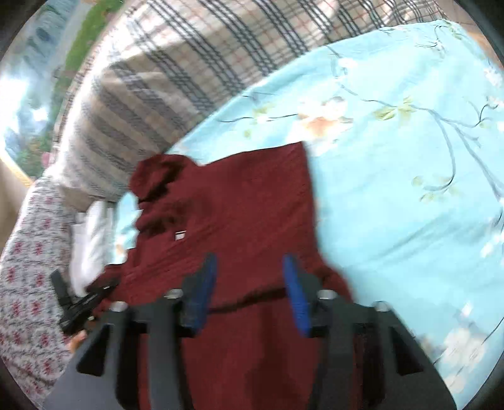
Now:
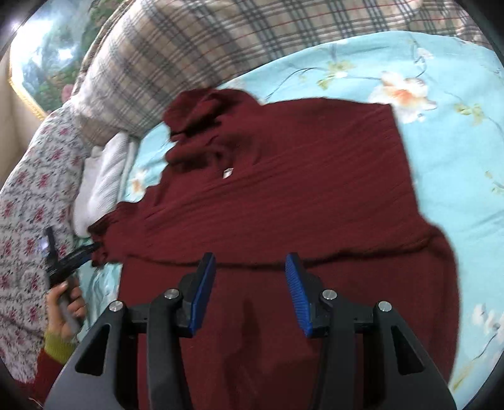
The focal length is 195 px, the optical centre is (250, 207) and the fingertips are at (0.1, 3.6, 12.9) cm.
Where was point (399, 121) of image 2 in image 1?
[311, 156]
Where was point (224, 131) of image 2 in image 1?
[174, 197]
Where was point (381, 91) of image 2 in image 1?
[297, 127]
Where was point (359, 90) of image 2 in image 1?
[277, 133]
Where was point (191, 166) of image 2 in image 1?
[155, 231]
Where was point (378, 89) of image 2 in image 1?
[294, 125]
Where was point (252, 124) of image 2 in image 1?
[193, 188]
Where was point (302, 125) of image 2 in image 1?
[231, 182]
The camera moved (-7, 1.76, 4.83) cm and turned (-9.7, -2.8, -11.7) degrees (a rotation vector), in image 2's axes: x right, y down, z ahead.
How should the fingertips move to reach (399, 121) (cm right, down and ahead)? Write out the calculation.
Match in image 1: (311, 156)
Lens distortion: too large to triangulate
Depth ≈ 15.6 cm
Right of the camera ≈ 16.9 cm
Down from the camera ≈ -9.8 cm
From the fingertips = (right, down, depth) − fingertips = (16.9, -9.8, 15.6) − (0.1, 3.6, 12.9) = (16.8, -13.4, 2.7) cm
Between the fingers? no
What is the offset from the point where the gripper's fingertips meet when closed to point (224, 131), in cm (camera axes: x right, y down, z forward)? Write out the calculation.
Match in image 1: (174, 197)
Lens distortion: too large to triangulate
Depth ≈ 27.6 cm
Right of the camera ≈ -3.9 cm
Down from the camera ≈ -11.5 cm
From the fingertips = (right, down, depth) − fingertips = (-3.9, -11.5, 27.6) − (0.1, 3.6, 12.9) = (-4.0, -15.1, 14.7) cm
Between the fingers? no
